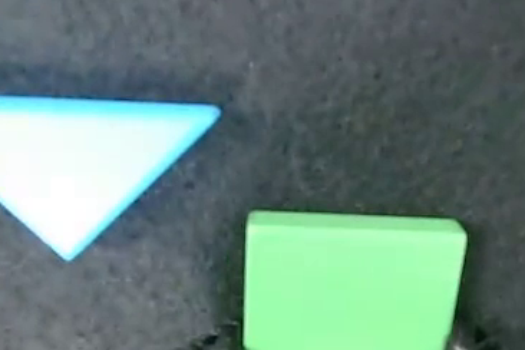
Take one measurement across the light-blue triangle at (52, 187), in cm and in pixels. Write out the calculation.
Physical size ~ 2.3 cm
Edges: (50, 246), (56, 97)
Size in pixels = sqrt((56 - 50)**2 + (246 - 97)**2) = 149 px
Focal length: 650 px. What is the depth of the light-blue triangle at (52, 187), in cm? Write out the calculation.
Depth = focal length * physical size / size in pixels = 650 * 2.3 / 149 = 10.0 cm
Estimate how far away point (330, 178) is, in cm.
10.8
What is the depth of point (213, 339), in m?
0.113
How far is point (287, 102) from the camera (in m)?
0.103
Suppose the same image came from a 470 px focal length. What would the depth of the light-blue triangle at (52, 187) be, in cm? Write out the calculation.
Depth = focal length * physical size / size in pixels = 470 * 2.3 / 149 = 7.3 cm
